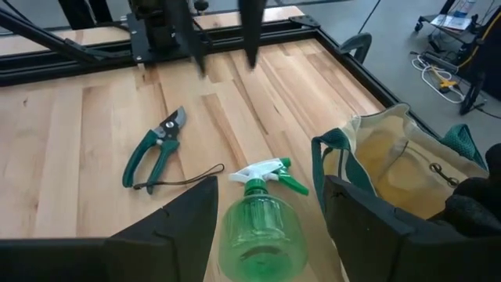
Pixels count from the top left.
- how far forward along the gripper's pointing direction is the handle seen at (149, 142) relative to the finger tips
(in inches) Reply in plain English.
- About 10.1in, forward only.
- Compared with the jaws, is the bag seen at (408, 167) on the left or the right? Reply in plain English.
- Right, that's it.
- To center the gripper on the handle seen at (149, 142), go left or right? Reply in plain English.
- That's left.
- How far away is the green spray bottle seen at (263, 254) from the hand's fingertips (inches)? Reply in plain English.
- Approximately 5.7in.
- What forward distance along the tool axis separates the fingertips from the bag seen at (408, 167) (inches)? Reply in plain English.
- 6.2in or so.
